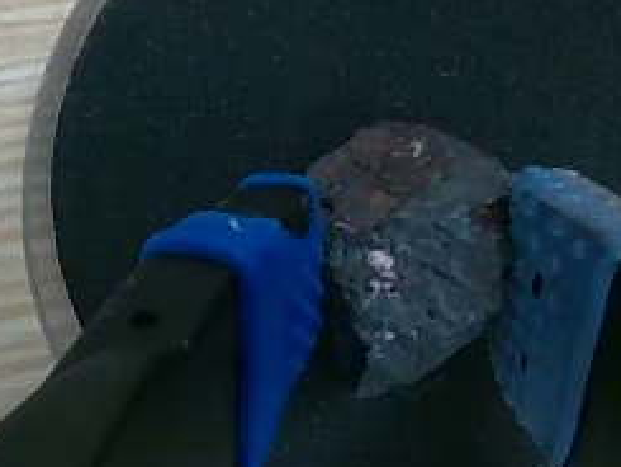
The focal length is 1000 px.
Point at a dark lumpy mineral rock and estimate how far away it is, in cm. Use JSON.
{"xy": [414, 196], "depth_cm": 14.5}
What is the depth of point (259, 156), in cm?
12.3
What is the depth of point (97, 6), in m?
0.119
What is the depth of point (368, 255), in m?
0.145
